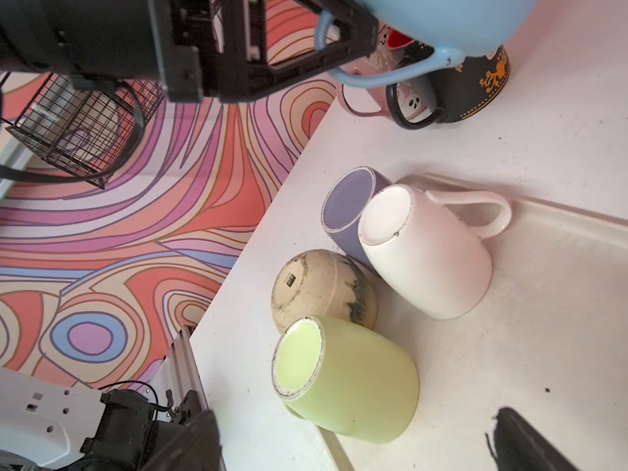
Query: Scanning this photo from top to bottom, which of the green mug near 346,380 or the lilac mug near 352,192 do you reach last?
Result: the green mug
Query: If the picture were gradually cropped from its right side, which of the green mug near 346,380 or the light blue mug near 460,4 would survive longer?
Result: the green mug
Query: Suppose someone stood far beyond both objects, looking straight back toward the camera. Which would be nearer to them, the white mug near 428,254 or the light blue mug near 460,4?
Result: the white mug
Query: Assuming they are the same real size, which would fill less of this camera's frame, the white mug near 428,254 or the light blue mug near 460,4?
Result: the white mug
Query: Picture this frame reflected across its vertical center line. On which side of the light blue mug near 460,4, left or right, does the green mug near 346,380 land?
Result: right
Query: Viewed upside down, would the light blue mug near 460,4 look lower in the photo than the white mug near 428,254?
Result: yes
